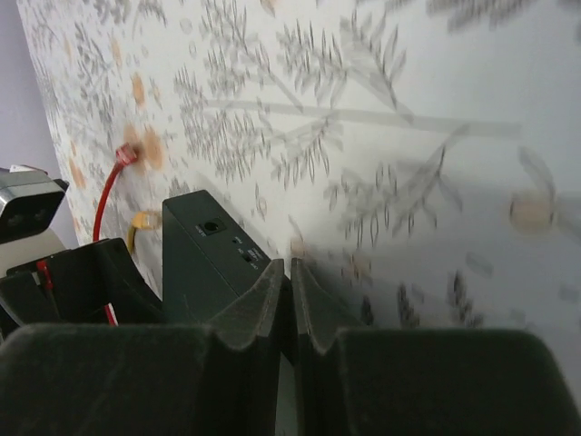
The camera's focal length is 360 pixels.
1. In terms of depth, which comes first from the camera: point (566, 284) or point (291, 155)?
point (566, 284)
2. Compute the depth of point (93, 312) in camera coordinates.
approx. 10.4 inches
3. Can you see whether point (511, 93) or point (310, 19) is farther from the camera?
point (310, 19)
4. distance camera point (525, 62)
approx. 2.9 inches
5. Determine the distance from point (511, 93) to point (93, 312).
approx. 11.3 inches
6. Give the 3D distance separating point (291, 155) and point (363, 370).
approx. 4.2 inches
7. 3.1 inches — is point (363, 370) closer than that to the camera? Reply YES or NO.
YES
